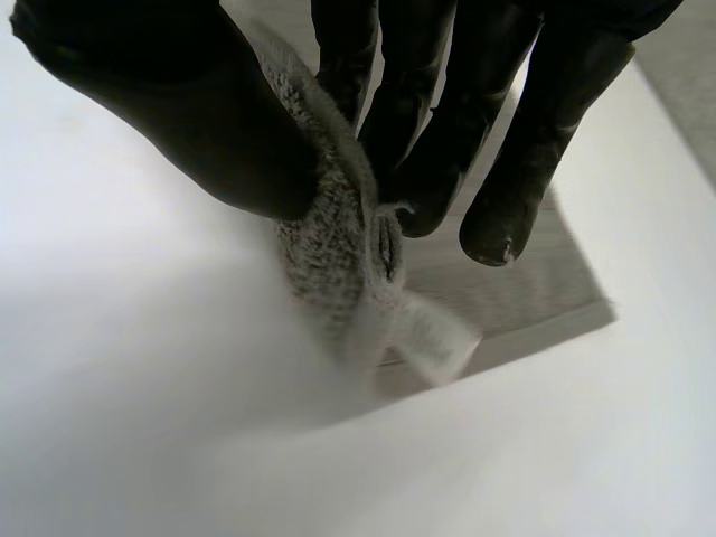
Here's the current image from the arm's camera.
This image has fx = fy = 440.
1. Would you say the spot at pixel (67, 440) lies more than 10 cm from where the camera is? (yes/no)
yes
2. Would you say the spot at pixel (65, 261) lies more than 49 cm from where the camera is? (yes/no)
no
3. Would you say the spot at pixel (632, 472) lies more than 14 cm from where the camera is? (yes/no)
yes
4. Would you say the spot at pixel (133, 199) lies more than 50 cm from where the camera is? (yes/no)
no
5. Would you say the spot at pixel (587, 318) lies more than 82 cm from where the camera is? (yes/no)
no
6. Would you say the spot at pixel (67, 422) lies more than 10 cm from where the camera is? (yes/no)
yes
